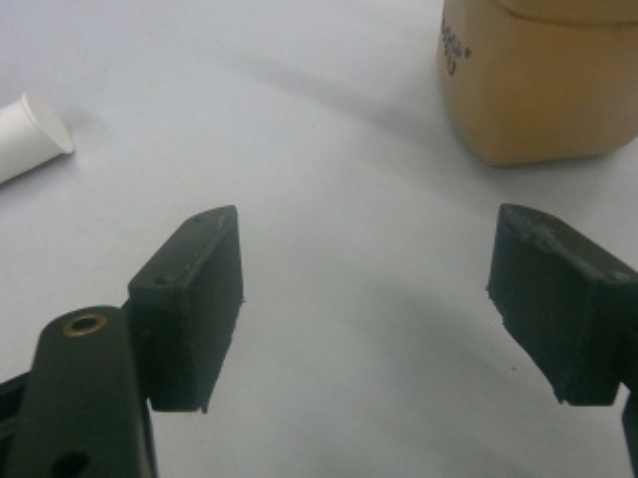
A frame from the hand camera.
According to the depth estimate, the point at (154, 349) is 7.2 cm from the camera.
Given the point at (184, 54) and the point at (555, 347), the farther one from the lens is the point at (184, 54).
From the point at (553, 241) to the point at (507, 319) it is 2.2 cm.
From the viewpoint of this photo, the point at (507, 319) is 9.3 cm away.
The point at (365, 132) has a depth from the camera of 16.9 cm.
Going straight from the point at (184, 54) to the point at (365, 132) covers 10.3 cm.
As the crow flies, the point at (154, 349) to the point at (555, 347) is 7.0 cm.
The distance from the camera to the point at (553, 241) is 7.9 cm.
